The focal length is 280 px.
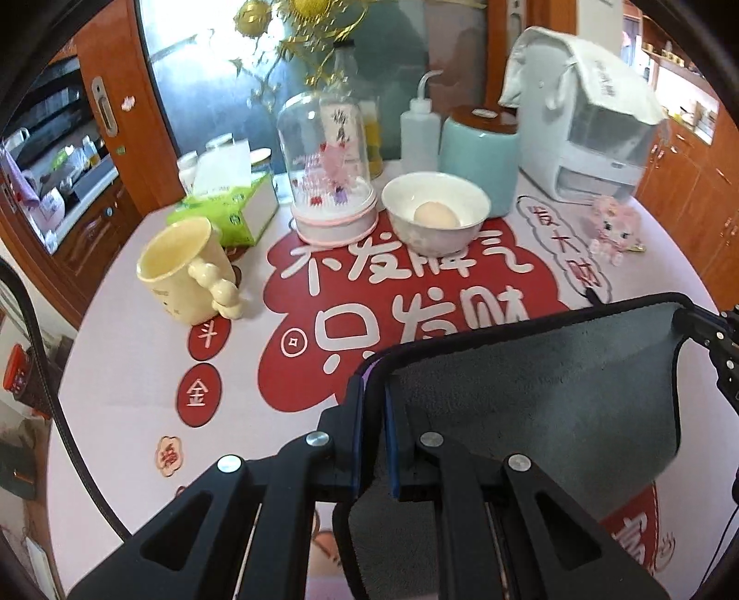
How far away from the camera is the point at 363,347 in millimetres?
243

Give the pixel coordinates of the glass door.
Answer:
(208, 93)

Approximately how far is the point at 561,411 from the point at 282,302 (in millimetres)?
277

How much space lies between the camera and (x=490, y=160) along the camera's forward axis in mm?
270

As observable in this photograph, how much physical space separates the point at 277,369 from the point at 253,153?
1.208 feet

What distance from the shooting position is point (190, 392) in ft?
0.735

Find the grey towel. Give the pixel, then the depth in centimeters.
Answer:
[531,393], 19.4 centimeters

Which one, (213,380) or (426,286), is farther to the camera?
(426,286)

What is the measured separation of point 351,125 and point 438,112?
0.840 feet

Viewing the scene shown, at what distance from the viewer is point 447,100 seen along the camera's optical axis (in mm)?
389

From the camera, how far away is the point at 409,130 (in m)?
0.352

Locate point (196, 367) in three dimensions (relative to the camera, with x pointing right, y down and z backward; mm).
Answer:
(-168, 54, -240)

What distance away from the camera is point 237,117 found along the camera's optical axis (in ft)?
1.271

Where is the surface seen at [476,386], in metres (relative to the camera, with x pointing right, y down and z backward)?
(0.084, 0.057, -0.203)

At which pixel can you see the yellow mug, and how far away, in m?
(185, 273), 0.210 m

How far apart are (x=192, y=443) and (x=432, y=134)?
1.535ft

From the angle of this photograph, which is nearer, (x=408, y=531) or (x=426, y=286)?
(x=408, y=531)

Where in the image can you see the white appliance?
[587, 134]

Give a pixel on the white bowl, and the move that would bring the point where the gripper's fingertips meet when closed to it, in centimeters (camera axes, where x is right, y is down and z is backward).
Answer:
(433, 242), offset (6.3, -10.2, -13.1)

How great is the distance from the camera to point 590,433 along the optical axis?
161 millimetres

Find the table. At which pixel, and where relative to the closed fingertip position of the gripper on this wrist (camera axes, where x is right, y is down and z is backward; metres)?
[139,369], offset (-0.257, 0.030, -0.108)

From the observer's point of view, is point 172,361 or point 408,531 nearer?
point 408,531

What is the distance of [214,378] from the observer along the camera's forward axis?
0.232 meters
